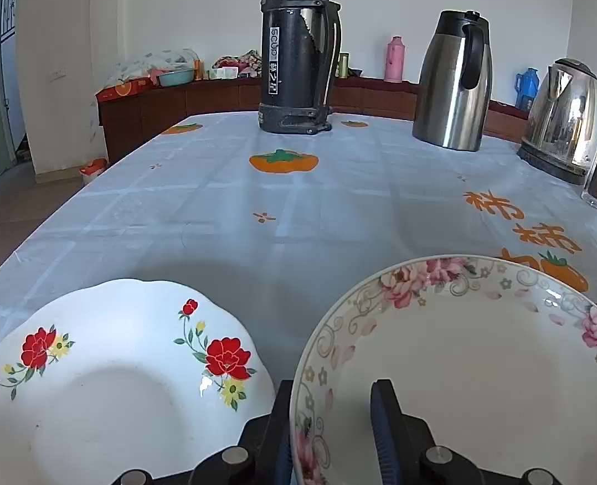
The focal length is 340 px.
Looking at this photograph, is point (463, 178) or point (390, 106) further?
point (390, 106)

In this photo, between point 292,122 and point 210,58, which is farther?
point 210,58

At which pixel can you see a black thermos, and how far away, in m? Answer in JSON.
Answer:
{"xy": [299, 43], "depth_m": 0.479}

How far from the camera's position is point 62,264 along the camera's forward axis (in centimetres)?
25.0

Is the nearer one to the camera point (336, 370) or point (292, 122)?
point (336, 370)

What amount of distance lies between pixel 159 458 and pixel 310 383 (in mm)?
80

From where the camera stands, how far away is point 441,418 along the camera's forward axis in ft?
0.38

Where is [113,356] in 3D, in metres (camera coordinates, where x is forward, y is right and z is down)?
(0.160, -0.103, 0.058)

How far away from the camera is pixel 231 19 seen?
86.34 inches

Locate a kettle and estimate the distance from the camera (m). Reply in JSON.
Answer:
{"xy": [565, 120], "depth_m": 0.467}

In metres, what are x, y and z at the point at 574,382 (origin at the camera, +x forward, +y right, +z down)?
(0.115, 0.135, 0.063)

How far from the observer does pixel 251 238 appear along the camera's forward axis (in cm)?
26.8

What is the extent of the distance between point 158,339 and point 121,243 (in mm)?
146

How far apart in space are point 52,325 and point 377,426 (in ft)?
0.60

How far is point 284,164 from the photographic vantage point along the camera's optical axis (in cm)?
41.6

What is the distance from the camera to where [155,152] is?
0.51 m

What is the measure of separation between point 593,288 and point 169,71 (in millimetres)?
2720

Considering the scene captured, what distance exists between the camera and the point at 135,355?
161 millimetres

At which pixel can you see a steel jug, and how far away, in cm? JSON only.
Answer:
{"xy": [454, 82], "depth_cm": 47.6}

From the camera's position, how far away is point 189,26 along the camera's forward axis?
224.2cm
